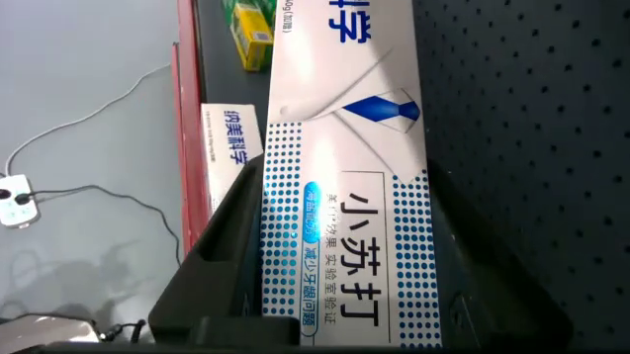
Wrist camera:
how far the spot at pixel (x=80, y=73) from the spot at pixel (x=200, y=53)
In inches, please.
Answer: 55 in
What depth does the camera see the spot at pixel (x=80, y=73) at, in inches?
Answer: 58 in
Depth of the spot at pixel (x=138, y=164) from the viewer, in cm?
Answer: 132 cm
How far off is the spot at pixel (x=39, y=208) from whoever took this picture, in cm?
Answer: 115 cm
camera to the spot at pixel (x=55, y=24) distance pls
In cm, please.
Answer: 159 cm
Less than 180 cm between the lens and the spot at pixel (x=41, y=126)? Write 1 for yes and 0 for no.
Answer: 1
